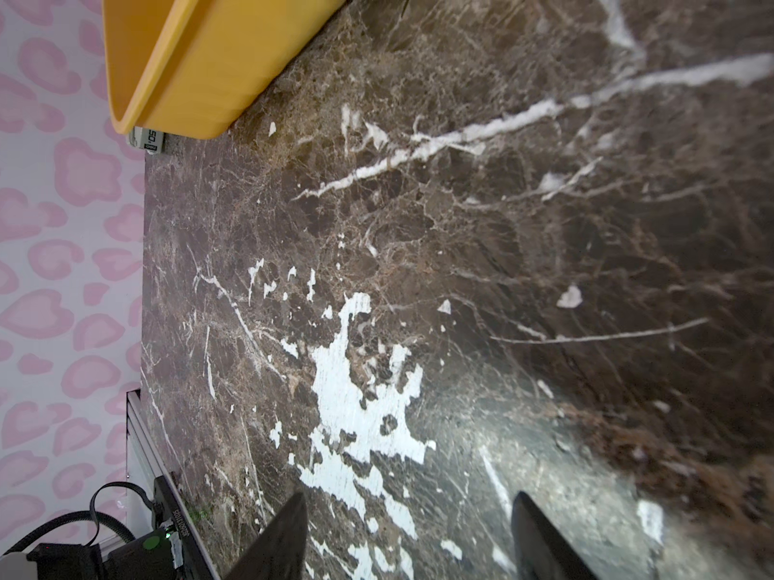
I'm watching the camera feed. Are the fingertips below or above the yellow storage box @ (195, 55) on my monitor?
below
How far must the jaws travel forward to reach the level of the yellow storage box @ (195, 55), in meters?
0.150
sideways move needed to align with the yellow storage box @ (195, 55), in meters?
left 0.118
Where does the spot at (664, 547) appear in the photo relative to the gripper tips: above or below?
below
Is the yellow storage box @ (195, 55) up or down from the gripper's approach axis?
up
